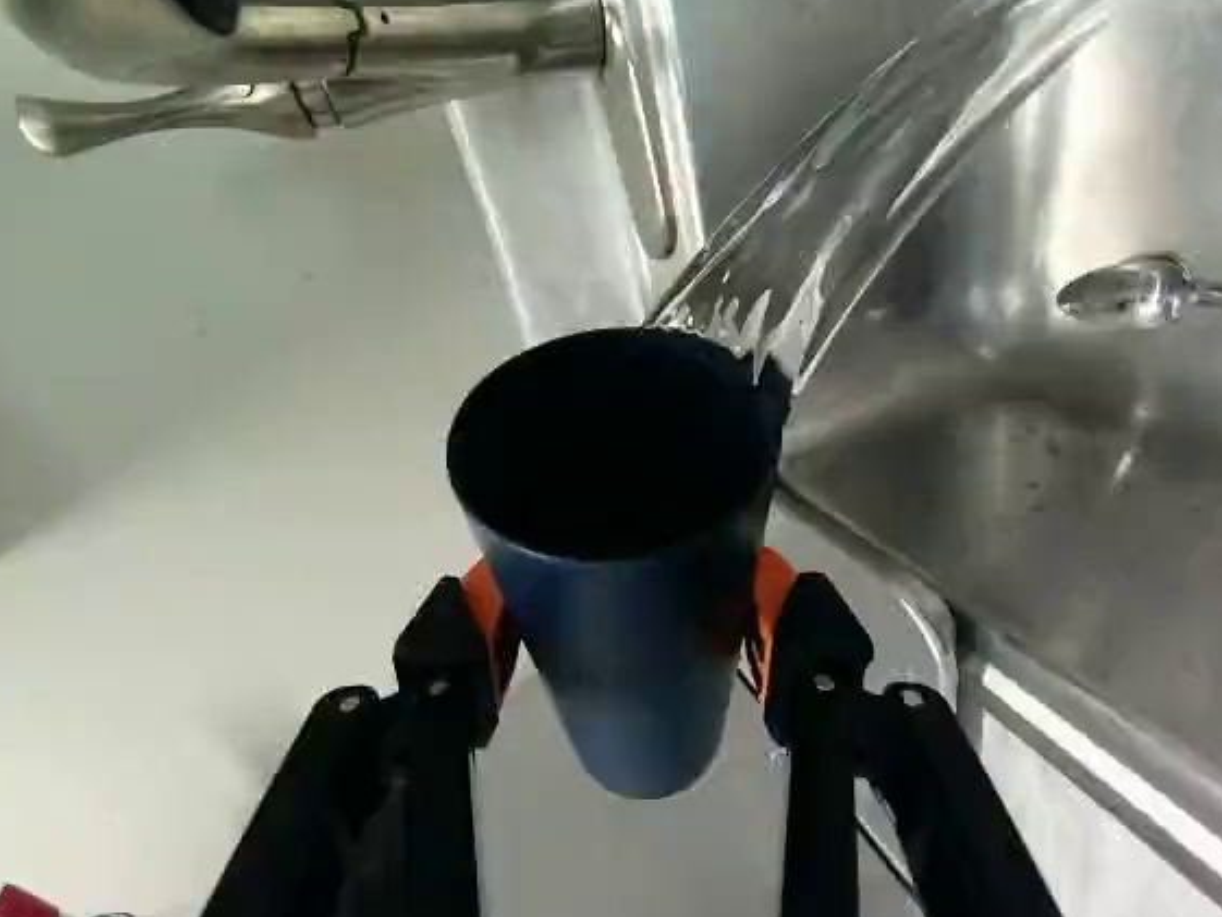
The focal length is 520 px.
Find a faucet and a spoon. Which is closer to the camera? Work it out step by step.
Faucet: at (434, 29), depth ≈ 22.1 cm
Spoon: at (1131, 292), depth ≈ 27.8 cm
Comparison: 22.1 < 27.8
Closer to the camera: faucet
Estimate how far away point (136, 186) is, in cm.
31.5
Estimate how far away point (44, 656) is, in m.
0.39
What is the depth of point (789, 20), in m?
0.27
